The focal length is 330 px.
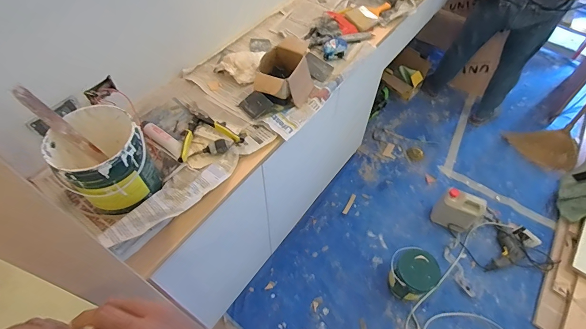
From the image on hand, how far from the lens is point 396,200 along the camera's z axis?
6.088ft

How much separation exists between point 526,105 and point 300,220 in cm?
189.7

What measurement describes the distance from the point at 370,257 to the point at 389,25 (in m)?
1.071

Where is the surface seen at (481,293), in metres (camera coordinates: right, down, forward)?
(0.893, 0.610, 1.569)

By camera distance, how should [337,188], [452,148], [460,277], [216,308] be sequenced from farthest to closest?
[452,148], [337,188], [460,277], [216,308]

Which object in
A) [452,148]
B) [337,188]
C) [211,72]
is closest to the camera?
[211,72]

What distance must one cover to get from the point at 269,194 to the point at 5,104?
3.041ft

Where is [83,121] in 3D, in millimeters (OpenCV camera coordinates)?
(-445, -90, 703)

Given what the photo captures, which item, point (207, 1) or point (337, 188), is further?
point (337, 188)

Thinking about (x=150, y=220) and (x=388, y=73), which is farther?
(x=388, y=73)

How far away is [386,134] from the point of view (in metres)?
2.147

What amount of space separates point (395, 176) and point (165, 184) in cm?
145.0

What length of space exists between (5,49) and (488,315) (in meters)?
1.888

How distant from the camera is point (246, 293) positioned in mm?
1513

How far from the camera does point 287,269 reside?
1603 millimetres

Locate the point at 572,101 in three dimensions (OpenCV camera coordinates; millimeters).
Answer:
(1792, -406, 2121)

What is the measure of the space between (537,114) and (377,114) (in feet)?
3.811

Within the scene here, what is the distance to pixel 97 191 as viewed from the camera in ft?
2.182

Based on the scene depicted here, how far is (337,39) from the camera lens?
1.148 metres

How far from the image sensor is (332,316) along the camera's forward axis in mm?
1483

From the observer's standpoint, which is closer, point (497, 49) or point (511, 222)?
point (511, 222)

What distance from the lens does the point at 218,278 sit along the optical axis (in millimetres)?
1125

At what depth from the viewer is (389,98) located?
2.291 m
